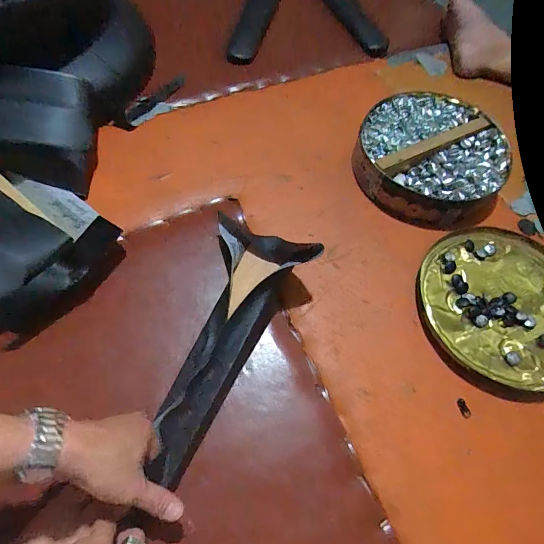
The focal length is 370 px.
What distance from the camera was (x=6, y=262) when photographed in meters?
0.498

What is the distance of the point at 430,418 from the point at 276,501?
228 millimetres

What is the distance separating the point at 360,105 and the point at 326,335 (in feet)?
1.490

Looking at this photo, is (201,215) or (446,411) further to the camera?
(201,215)

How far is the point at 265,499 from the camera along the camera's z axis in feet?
1.469

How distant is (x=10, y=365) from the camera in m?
0.482

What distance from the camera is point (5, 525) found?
1.400ft

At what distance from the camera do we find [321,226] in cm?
62.0

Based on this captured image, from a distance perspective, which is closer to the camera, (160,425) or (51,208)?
(160,425)

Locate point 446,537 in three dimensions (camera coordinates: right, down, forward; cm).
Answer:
(20.9, 31.7, 43.7)

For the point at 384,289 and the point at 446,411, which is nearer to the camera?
the point at 446,411

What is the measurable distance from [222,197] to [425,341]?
0.398m

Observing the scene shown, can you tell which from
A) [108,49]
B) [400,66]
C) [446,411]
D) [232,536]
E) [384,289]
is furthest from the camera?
[400,66]

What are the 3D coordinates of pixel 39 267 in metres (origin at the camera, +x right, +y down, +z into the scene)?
(-0.314, -0.006, 0.495)

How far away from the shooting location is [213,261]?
0.580 m

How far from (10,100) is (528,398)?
0.896 metres

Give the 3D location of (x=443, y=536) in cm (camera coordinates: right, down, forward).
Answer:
(20.5, 31.6, 43.7)

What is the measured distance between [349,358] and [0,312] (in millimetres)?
477

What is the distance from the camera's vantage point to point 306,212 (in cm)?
63.5

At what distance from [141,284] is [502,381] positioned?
1.782 feet

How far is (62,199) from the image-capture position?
22.95 inches

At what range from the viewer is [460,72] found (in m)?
0.797

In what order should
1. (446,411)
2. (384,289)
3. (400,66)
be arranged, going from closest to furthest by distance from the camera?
(446,411)
(384,289)
(400,66)
